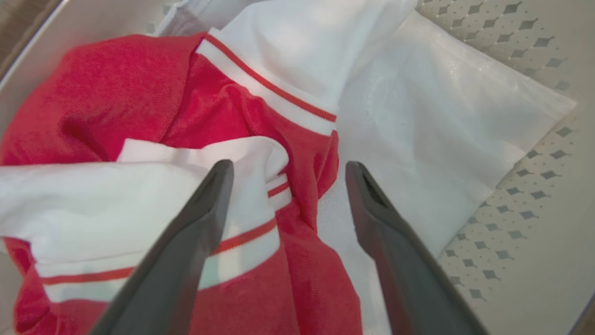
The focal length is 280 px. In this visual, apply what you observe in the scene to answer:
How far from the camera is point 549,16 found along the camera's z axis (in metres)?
0.143

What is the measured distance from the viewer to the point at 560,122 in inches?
6.48

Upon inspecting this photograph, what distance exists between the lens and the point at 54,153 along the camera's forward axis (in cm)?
9.5

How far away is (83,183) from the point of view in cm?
9.6

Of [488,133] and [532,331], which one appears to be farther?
[488,133]

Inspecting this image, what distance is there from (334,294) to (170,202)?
0.079 meters

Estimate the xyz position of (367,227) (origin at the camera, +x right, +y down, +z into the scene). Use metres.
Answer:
(0.021, 0.017, 0.084)

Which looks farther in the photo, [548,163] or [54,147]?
[548,163]

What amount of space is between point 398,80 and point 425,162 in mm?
58

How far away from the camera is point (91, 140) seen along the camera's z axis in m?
0.102

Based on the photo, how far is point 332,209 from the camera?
0.623 feet

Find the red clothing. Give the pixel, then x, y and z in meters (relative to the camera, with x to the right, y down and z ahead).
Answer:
(132, 88), at (-0.066, -0.032, 0.107)

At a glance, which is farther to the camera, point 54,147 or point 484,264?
point 484,264

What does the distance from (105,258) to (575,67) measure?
245mm

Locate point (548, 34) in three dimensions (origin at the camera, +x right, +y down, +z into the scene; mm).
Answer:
(137, -72, 150)

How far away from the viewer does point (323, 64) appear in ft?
0.467

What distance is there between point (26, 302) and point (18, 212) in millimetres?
38

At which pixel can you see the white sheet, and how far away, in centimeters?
(430, 117), 19.0 centimeters

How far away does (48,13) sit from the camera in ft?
0.294
